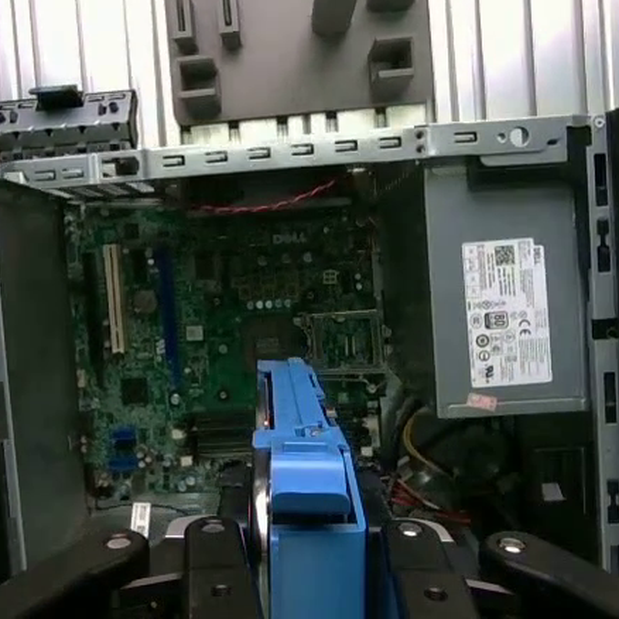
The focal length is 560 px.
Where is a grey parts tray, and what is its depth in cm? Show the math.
Pixel: (253, 52)
Edges: (169, 33), (427, 10)
Apparent span = sqrt((427 - 169)^2 + (33 - 10)^2) = 259 px
True span: about 20.4 cm
Depth = focal length * true span / apparent span = 560 * 20.4 / 259 = 44.1 cm
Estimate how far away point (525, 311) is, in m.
0.294
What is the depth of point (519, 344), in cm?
29.5
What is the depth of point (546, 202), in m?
0.291
